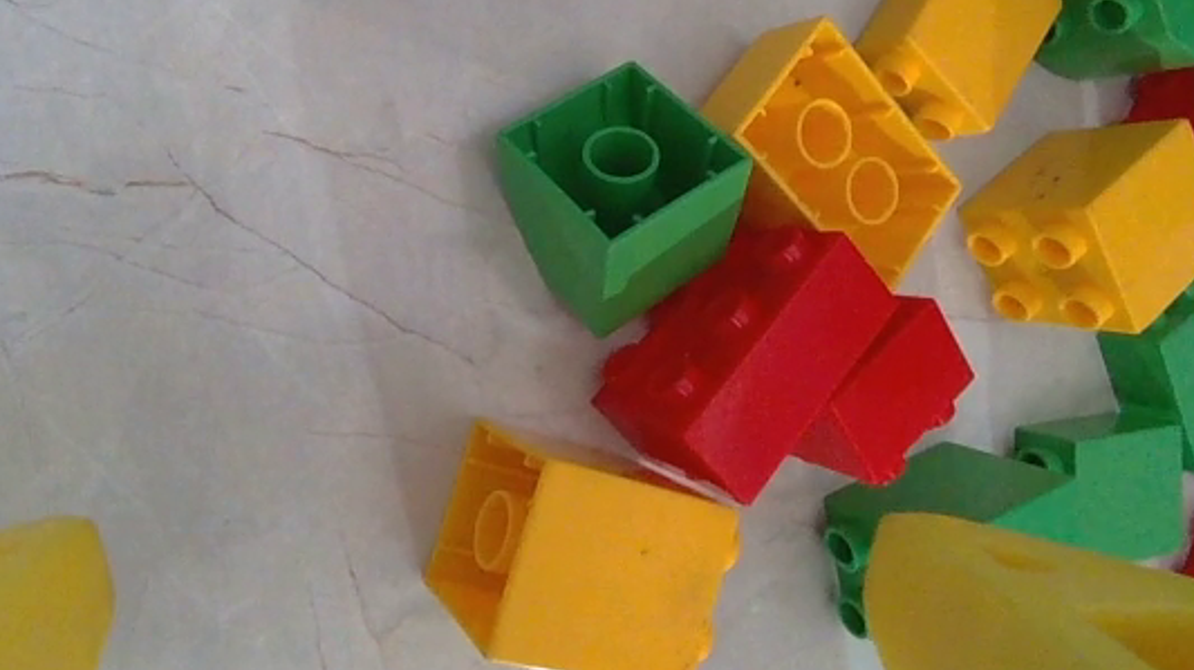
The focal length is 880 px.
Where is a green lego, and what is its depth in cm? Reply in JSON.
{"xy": [623, 189], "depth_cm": 14.9}
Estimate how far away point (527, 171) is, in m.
0.149
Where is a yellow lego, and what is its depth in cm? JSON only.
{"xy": [579, 565], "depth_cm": 13.5}
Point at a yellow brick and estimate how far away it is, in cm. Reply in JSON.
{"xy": [843, 162], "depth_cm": 16.9}
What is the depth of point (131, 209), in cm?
14.2
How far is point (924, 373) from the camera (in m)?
0.162
